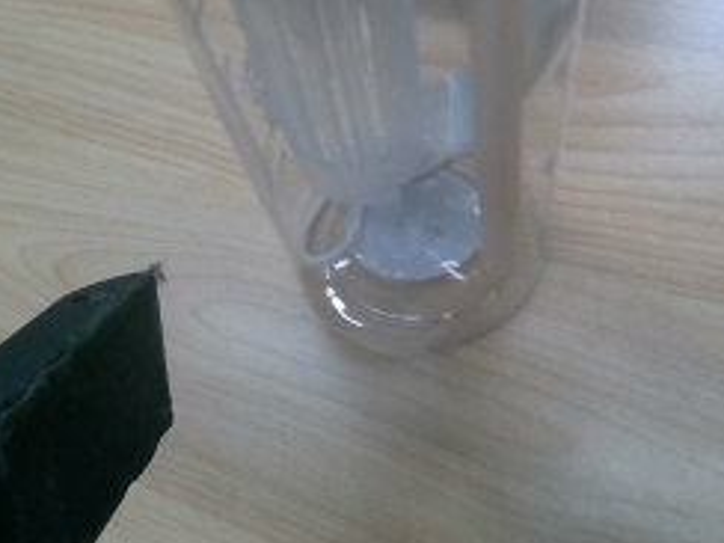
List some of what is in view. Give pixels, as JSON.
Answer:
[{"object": "clear plastic cup", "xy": [413, 111]}]

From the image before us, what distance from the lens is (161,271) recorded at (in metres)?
0.19

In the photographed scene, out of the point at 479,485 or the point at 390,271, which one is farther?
the point at 390,271

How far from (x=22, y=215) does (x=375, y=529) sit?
153 millimetres

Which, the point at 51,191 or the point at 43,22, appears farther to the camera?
the point at 43,22

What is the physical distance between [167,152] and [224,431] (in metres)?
0.10

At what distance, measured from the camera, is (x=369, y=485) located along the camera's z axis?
0.499 feet

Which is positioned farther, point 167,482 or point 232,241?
point 232,241

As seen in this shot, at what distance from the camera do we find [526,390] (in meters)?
0.16

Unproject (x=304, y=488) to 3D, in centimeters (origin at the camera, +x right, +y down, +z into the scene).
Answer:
(-1.3, 5.1, 15.5)

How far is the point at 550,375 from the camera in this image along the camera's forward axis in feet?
0.52

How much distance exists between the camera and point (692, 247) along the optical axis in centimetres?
16.8

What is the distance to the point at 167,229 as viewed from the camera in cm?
20.1

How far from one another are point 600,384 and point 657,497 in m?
0.03

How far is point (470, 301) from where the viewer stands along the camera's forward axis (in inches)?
6.66

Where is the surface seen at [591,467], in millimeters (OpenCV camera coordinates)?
(53, 45, 145)

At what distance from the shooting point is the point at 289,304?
0.592ft

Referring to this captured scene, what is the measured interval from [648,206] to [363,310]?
0.282 feet
